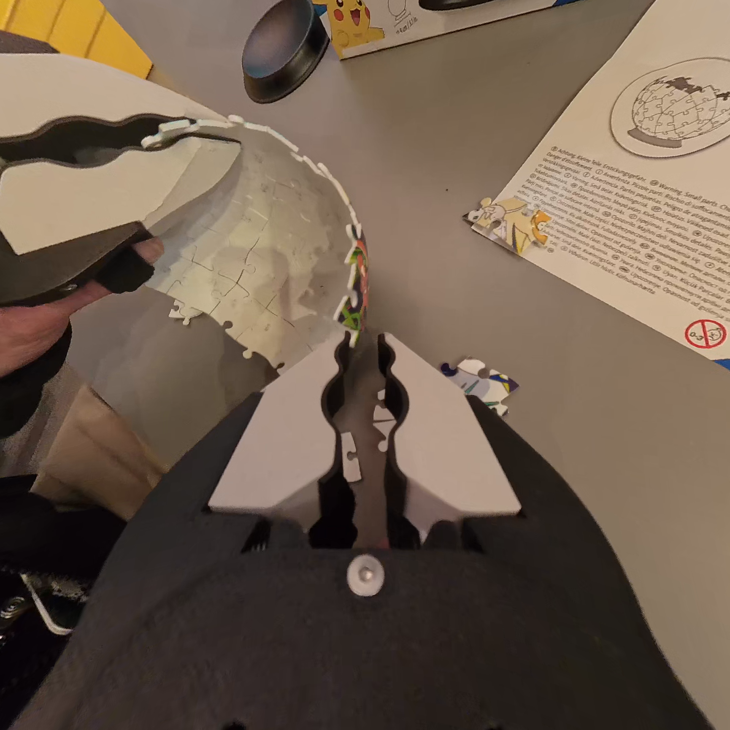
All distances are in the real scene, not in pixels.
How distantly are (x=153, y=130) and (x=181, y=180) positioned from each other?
0.02m

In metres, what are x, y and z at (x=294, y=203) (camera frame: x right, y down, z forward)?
(-0.036, -0.083, 0.156)

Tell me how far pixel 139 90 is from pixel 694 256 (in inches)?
9.19

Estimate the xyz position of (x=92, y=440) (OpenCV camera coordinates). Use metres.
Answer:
(-0.267, 0.074, 0.301)

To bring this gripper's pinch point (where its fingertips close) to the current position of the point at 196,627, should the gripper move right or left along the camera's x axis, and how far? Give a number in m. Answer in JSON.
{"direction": "left", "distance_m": 0.025}

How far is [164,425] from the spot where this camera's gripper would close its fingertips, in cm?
20.4

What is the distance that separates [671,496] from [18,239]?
26.0cm

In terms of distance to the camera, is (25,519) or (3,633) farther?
(25,519)

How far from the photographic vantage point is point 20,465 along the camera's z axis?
166.2 cm

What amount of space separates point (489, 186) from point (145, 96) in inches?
6.44

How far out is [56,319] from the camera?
145mm

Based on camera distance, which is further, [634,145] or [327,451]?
[634,145]

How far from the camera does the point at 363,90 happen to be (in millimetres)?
221

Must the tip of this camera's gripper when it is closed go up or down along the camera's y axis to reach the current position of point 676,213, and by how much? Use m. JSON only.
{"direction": "up", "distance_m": 0.052}

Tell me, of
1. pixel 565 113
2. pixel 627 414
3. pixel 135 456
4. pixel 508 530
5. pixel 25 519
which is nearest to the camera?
pixel 508 530

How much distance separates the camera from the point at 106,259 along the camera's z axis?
0.387ft

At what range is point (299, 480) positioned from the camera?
6.9 cm

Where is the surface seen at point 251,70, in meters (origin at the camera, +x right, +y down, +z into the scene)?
(-0.096, -0.249, 0.259)

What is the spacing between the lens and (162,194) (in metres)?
0.12

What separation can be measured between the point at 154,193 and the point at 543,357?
18.2 centimetres

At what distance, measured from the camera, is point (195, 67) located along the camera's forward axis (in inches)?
12.63

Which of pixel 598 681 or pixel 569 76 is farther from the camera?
pixel 569 76

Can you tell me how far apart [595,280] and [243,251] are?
18.5 centimetres

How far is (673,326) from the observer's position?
129mm

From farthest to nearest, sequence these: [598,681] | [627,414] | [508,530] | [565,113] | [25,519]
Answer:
[25,519] > [565,113] > [627,414] > [508,530] > [598,681]

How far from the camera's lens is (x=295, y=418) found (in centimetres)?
8.6

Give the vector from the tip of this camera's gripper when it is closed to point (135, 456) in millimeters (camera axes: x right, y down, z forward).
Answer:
(-209, 98, 126)
